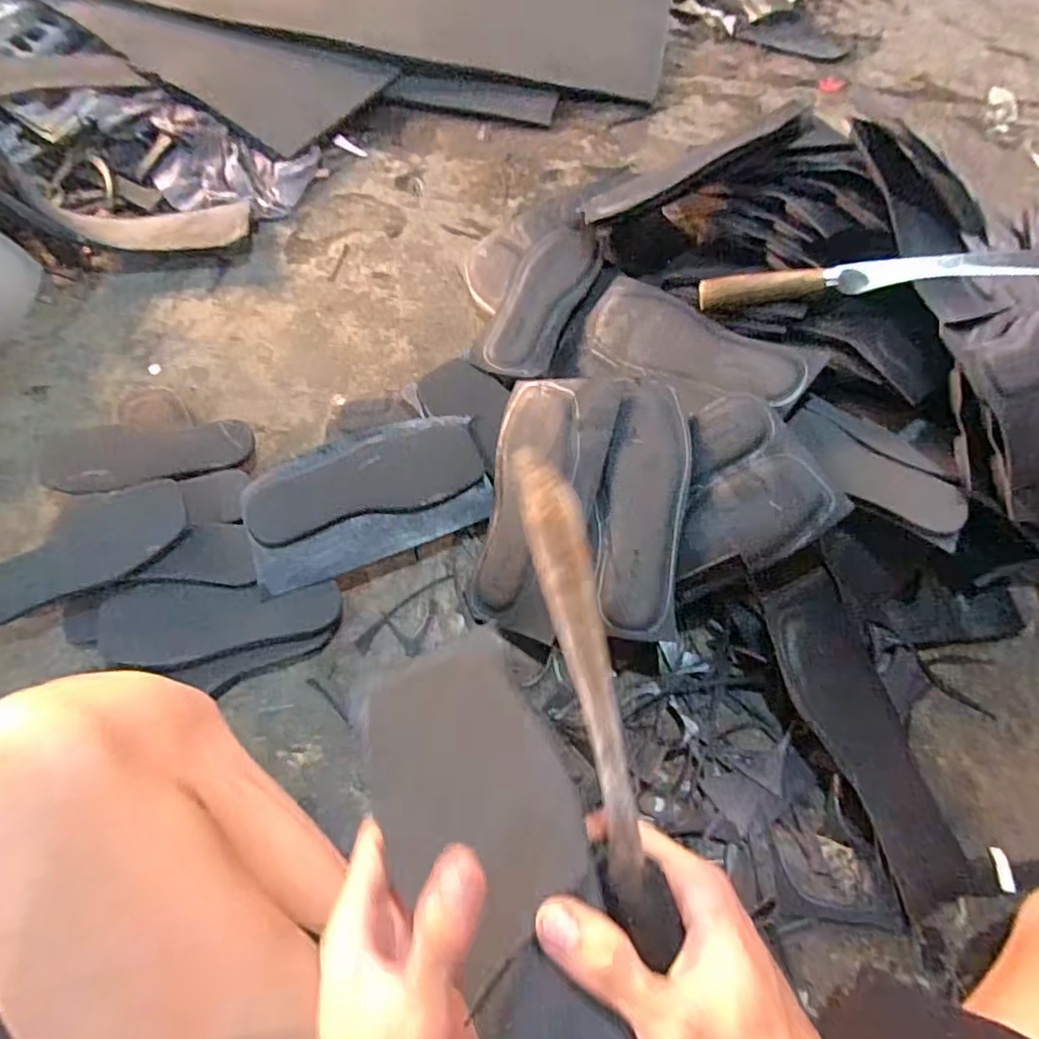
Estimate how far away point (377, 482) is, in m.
0.66
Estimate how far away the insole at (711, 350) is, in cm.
69.8
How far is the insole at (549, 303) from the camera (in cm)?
77.4
